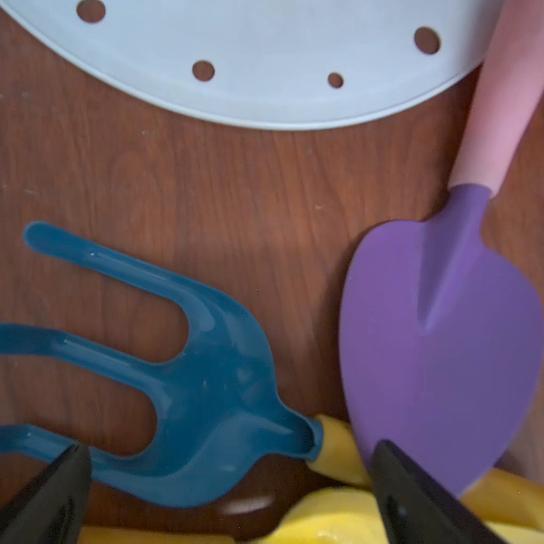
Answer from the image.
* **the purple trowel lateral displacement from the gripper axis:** right 8.1 cm
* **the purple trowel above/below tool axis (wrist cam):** up 2.5 cm
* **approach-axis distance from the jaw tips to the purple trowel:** 3.7 cm
